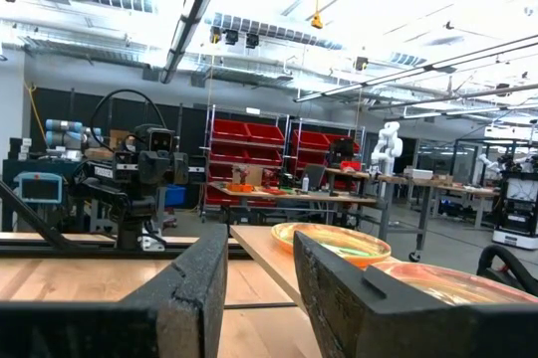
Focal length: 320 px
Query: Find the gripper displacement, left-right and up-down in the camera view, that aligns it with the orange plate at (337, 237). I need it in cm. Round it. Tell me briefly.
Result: Approximately 16cm to the right and 20cm down.
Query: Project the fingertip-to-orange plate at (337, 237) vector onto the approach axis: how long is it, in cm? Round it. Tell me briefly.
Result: 33cm.
